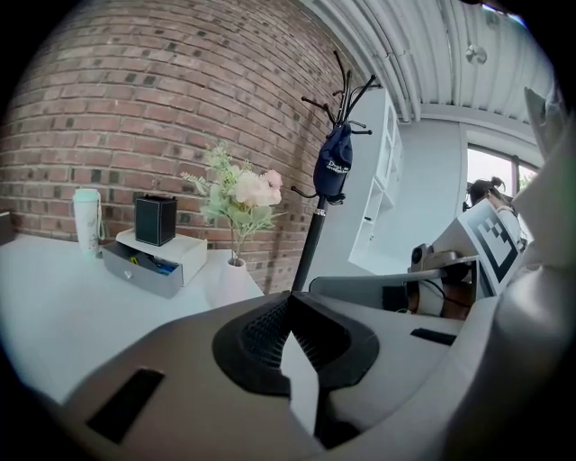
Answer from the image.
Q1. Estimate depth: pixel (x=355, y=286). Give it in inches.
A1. Its depth is about 3.4 in.

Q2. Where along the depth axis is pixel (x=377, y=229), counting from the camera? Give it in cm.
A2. 151.5 cm.

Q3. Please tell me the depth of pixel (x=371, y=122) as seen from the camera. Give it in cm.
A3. 64.3 cm, roughly.

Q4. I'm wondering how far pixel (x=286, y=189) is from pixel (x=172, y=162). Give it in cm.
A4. Looks like 51.5 cm.

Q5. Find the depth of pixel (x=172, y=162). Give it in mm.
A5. Somewhere near 349 mm.

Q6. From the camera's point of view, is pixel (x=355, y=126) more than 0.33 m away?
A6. yes

